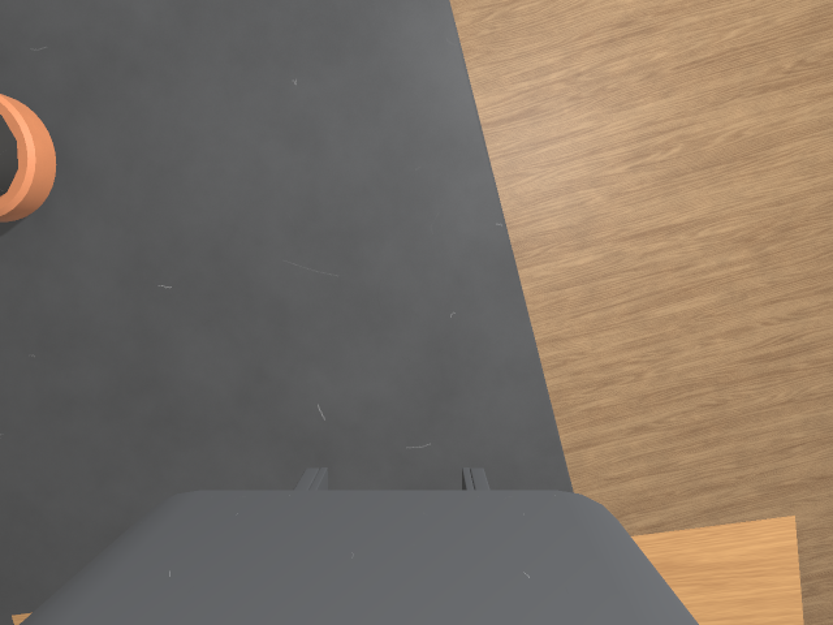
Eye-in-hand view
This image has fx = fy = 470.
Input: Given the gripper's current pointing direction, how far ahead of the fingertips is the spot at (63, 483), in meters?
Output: 0.198 meters
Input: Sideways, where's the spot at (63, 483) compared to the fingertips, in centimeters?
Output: 27.3 centimeters left
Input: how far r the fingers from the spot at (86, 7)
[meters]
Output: 0.385 meters
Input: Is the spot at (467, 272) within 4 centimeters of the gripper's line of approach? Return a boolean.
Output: false
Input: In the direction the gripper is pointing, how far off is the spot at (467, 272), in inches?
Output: 7.2 inches
